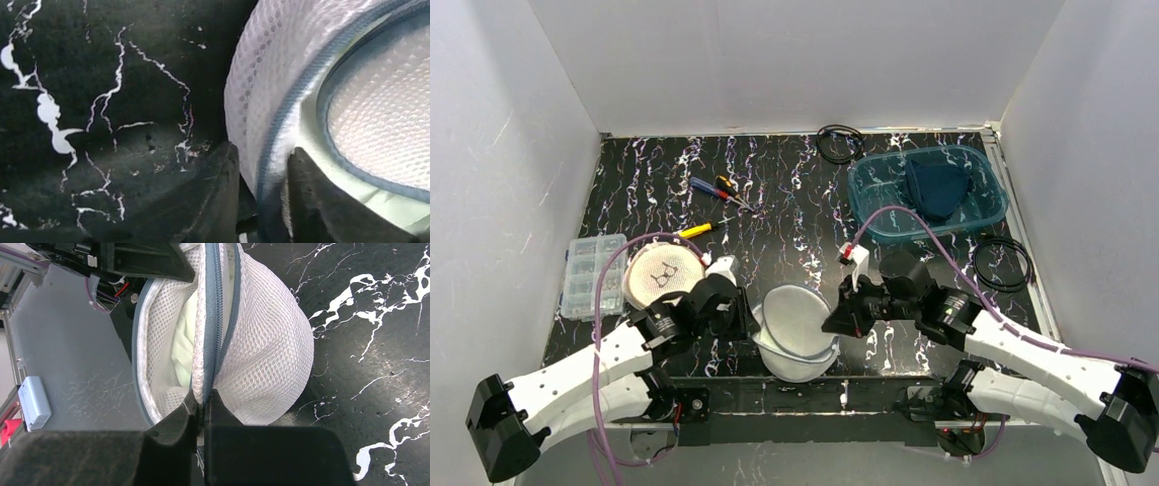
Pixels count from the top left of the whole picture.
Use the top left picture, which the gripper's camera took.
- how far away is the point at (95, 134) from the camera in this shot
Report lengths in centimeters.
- 20.7 centimeters
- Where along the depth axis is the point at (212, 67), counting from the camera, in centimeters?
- 21.7 centimeters
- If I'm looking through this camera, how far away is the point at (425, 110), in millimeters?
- 125 millimeters
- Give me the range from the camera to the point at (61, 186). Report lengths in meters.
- 0.210 meters
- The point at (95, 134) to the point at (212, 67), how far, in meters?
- 0.062 meters
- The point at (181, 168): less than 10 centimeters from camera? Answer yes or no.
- no
